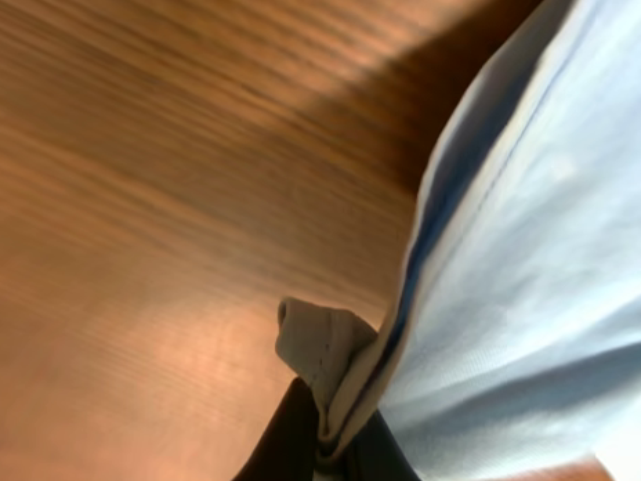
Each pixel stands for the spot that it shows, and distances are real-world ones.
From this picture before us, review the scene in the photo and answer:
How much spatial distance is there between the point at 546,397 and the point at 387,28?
7.17 inches

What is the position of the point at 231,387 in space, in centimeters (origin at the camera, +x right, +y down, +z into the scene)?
(-4.2, 7.0, 21.3)

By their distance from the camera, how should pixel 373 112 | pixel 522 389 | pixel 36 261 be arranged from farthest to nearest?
pixel 522 389
pixel 36 261
pixel 373 112

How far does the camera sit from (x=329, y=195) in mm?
179

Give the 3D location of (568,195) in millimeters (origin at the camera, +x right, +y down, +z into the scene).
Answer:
(99, -18, 176)

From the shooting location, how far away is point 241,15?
6.16 inches

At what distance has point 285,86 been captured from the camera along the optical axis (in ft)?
0.54

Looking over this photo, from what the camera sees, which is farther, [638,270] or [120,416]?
[120,416]

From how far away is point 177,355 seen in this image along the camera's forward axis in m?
0.21

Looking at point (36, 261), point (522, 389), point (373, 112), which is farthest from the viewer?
point (522, 389)

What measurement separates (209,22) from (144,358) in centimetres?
14.6

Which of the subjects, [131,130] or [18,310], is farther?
[18,310]

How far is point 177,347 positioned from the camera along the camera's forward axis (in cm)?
20.6

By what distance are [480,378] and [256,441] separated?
11.5cm

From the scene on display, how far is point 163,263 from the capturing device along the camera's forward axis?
0.19 metres

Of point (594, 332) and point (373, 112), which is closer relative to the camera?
point (373, 112)

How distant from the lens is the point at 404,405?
209 millimetres

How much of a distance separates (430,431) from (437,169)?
0.13 meters

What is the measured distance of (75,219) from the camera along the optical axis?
18.4 centimetres

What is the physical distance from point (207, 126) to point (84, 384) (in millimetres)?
138

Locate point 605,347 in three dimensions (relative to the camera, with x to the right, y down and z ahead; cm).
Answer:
(13.4, 5.0, 20.5)

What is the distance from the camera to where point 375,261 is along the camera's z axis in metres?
0.19

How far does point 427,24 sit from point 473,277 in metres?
0.10
